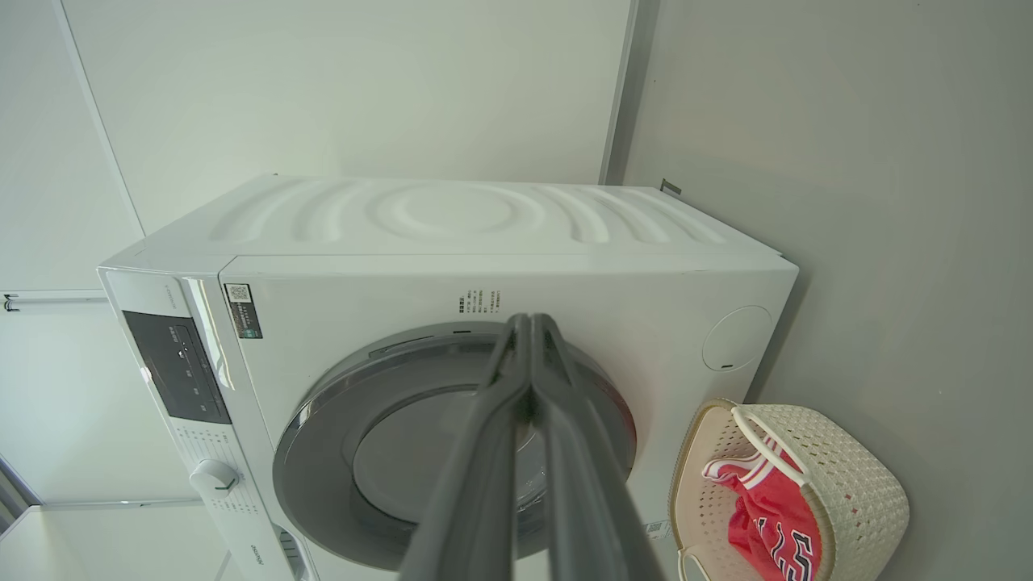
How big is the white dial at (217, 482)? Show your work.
Physical size ~ 5.1 cm
Opposite edges: (197, 466), (229, 492)
Size in the image = sqrt((229 - 197)**2 + (492 - 466)**2) = 41 px
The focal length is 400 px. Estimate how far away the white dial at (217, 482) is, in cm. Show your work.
Distance from the camera = focal length * physical size / size in the image = 400 * 5.1 / 41 = 49.8 cm
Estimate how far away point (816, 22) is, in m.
0.507
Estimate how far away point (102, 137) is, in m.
0.792
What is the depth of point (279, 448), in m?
0.443
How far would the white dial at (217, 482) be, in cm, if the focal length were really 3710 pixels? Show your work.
Distance from the camera = focal length * physical size / size in the image = 3710 * 5.1 / 41 = 461.5 cm
